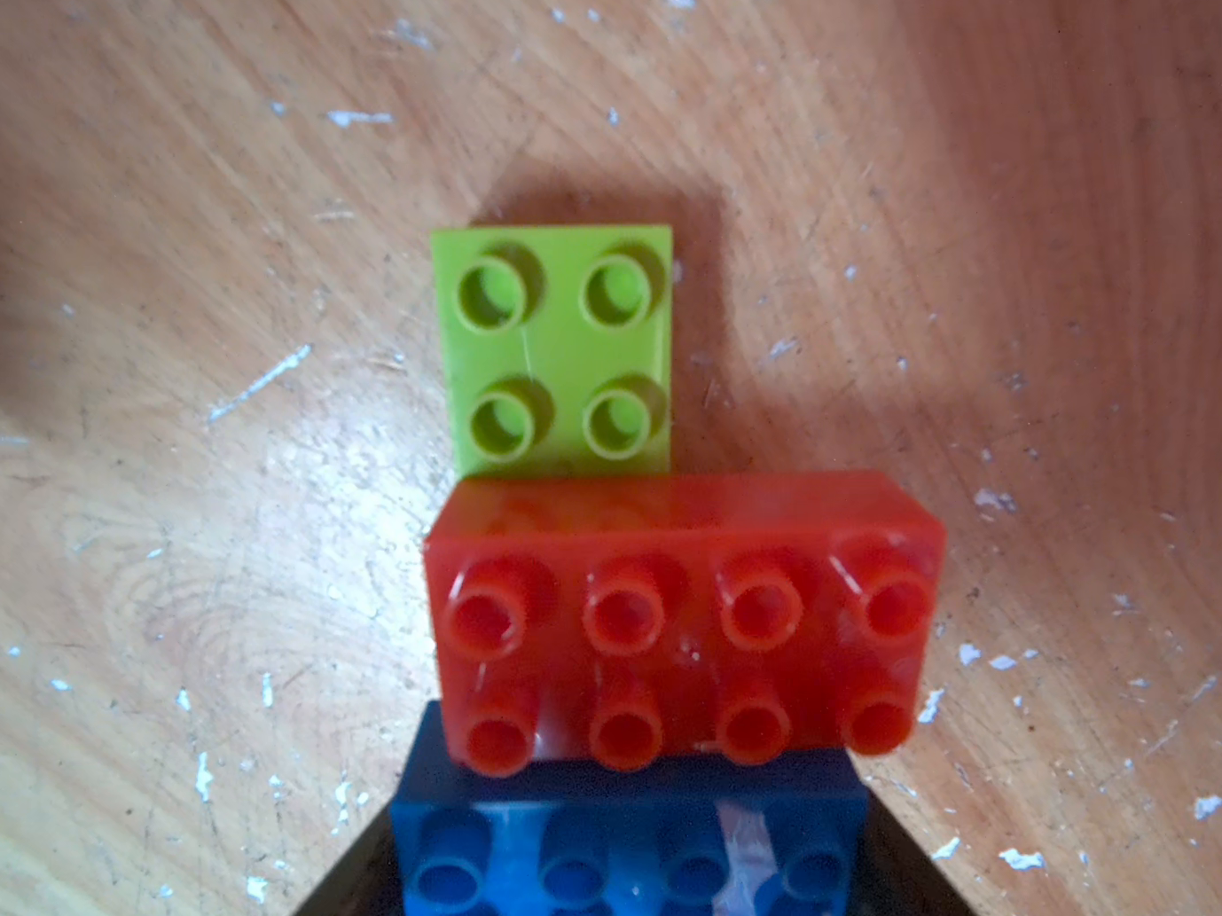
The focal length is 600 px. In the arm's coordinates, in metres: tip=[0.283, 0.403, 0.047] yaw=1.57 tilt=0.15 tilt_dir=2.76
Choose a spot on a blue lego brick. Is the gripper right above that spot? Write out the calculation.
Blue lego brick: pixel (576, 868)
Spot straight below the gripper: (629, 690)
Offset right in the picture ≈ -0.009 m
Offset up in the picture ≈ 0.007 m (as if seen from straight overhead; perspective puts the point's pixel below the landing spot)
Picture right, in the arm's axes = (cos(yaw), sin(yaw)) = (cos(1.57), sin(1.57)) = (0.001, 1.000)
Picture up, in the arm's axes = (-sin(yaw), cos(yaw)) = (-1.000, 0.001)
Move = offset right × picture right + offset up × picture up = -0.009 × (0.001, 1.000) + 0.007 × (-1.000, 0.001) = (-0.007, -0.009) m
Goal = tip + move = (0.283, 0.403) + (-0.007, -0.009) = (0.276, 0.394) m
Distance to move = √((-0.007)² + (-0.009)²) = 0.011 m
Lined up (within 0.02 m)? 0.011 < 0.02, so yes
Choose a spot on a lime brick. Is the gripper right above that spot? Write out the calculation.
Lime brick: pixel (553, 300)
Spot straight below the gripper: (629, 690)
Offset right in the picture ≈ -0.011 m
Offset up in the picture ≈ 0.074 m
Picture right, in the arm's axes = (cos(yaw), sin(yaw)) = (cos(1.57), sin(1.57)) = (0.001, 1.000)
Picture up, in the arm's axes = (-sin(yaw), cos(yaw)) = (-1.000, 0.001)
Move = offset right × picture right + offset up × picture up = -0.011 × (0.001, 1.000) + 0.074 × (-1.000, 0.001) = (-0.074, -0.011) m
Goal = tip + move = (0.283, 0.403) + (-0.074, -0.011) = (0.209, 0.392) m
Distance to move = √((-0.074)² + (-0.011)²) = 0.075 m
Lined up (within 0.02 m)? 0.075 ≥ 0.02, so no
